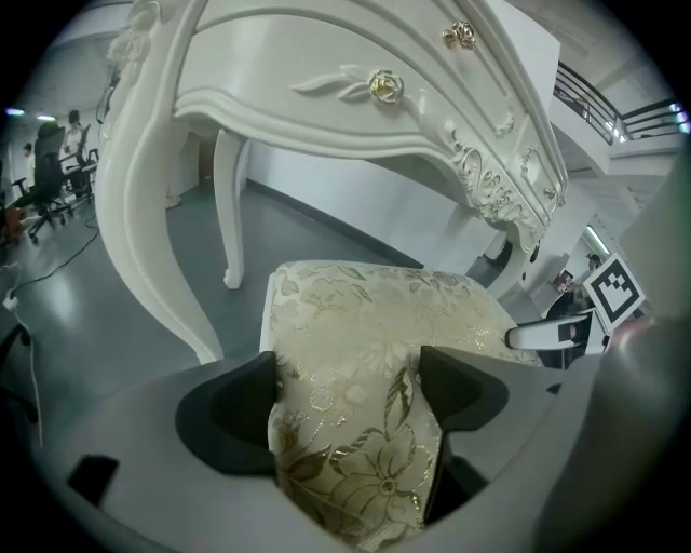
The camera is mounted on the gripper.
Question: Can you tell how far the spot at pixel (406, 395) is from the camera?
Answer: 8.7 cm.

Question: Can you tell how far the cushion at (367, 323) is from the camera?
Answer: 10.8 cm.

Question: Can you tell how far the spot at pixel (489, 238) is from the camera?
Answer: 79.9 cm.

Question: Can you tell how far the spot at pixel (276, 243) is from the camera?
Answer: 98.1 cm.

